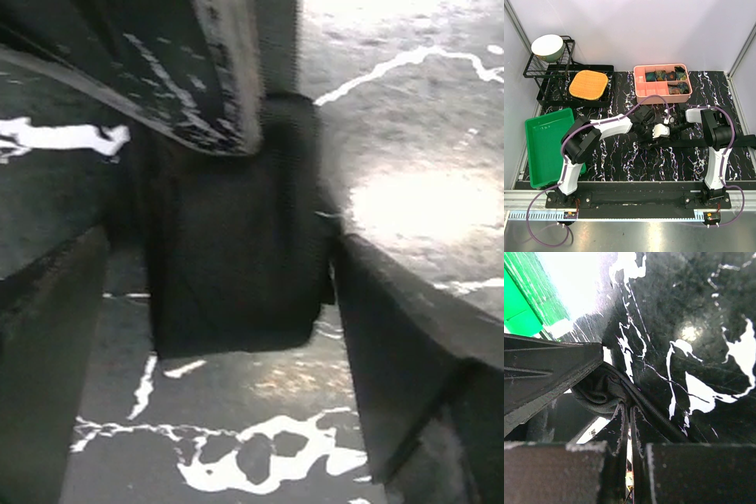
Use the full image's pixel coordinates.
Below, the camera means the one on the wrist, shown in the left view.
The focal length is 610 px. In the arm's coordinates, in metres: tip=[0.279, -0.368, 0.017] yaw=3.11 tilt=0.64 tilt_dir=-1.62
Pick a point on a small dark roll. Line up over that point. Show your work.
Small dark roll: pixel (231, 240)
Spot straight below the gripper: (217, 245)
Gap right in the picture ≈ 0.003 m
Gap up in the picture ≈ 0.005 m
Picture right, in the arm's axes = (cos(yaw), sin(yaw)) = (cos(3.11), sin(3.11)) = (-1.000, 0.032)
Picture up, in the arm's axes = (-sin(yaw), cos(yaw)) = (-0.032, -1.000)
Move = gap right * picture right + gap up * picture up = 0.003 * (-1.000, 0.032) + 0.005 * (-0.032, -1.000) = (-0.003, -0.005) m
Target = tip + move = (0.279, -0.368) + (-0.003, -0.005) = (0.276, -0.373) m
Distance to move = sqrt((-0.003)^2 + (-0.005)^2) = 0.006 m
Lined up to begin with (within 0.02 m)? 0.006 < 0.02, so yes
